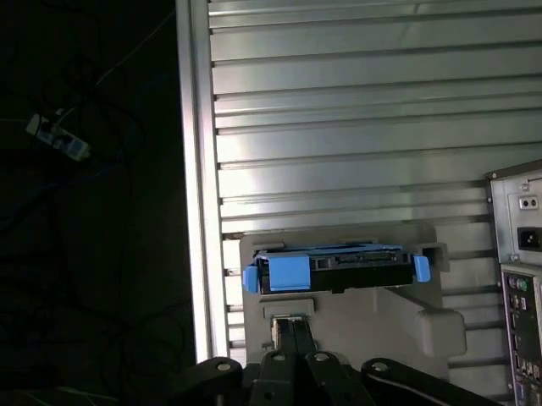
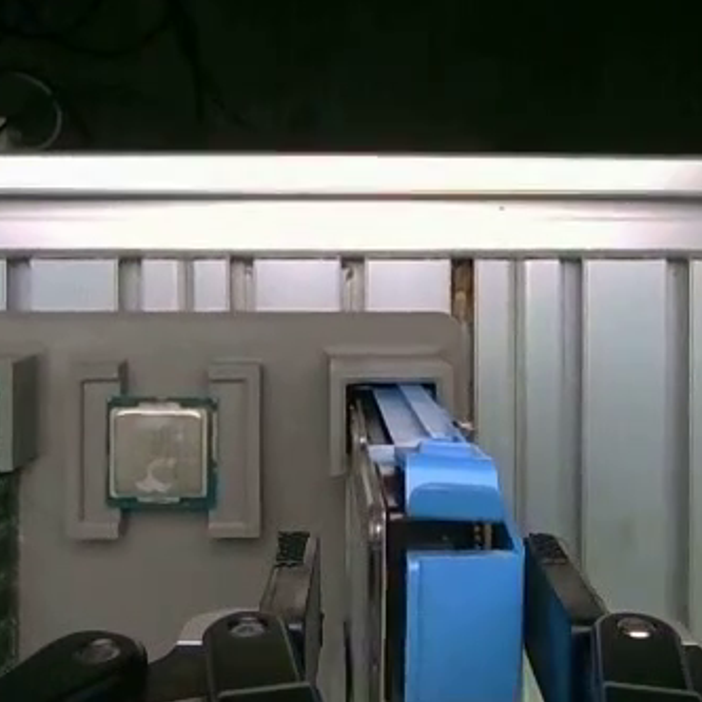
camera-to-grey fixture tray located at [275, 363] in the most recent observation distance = 29.0 centimeters.
